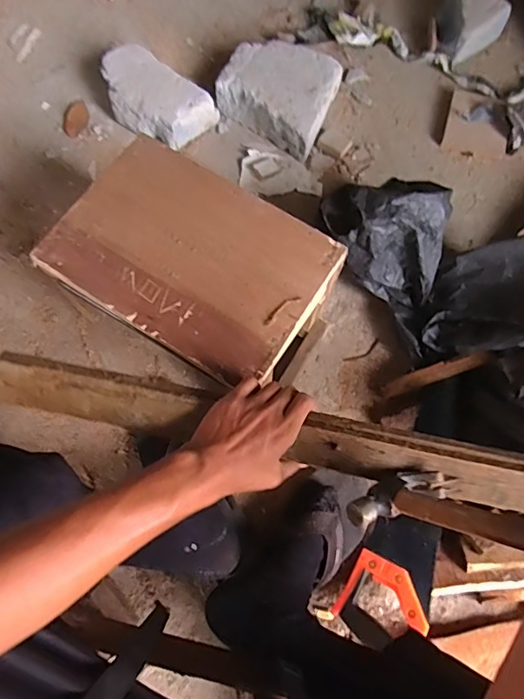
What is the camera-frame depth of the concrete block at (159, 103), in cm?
89.3
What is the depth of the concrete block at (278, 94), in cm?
90.5
